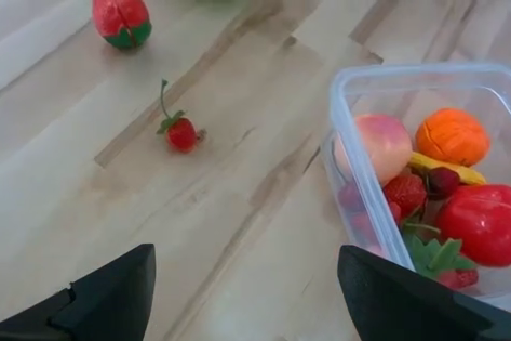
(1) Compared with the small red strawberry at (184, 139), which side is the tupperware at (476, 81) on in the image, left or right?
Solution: right
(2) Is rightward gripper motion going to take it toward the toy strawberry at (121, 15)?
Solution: no
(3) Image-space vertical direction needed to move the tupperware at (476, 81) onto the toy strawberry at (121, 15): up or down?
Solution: up
